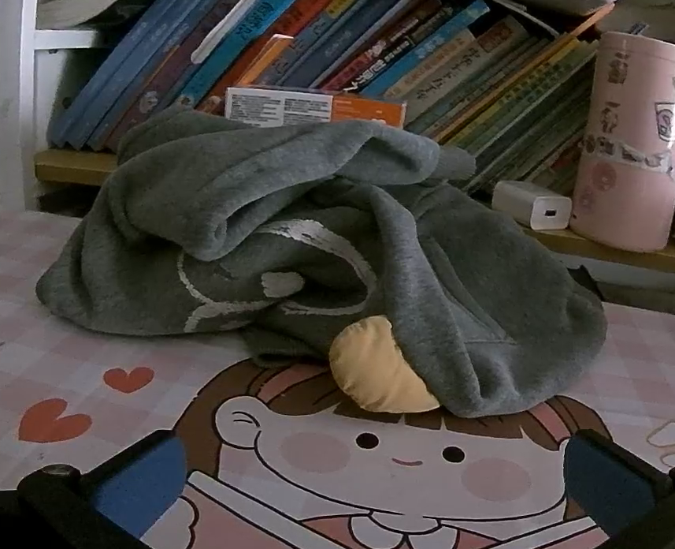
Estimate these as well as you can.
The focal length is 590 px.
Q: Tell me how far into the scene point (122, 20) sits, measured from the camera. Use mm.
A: 529 millimetres
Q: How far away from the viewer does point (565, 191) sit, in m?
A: 0.47 metres
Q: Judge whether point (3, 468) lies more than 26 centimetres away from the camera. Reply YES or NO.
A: NO
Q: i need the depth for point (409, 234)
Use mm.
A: 271 millimetres
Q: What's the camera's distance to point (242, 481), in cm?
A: 21 centimetres
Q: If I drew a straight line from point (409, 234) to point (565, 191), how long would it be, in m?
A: 0.26 metres
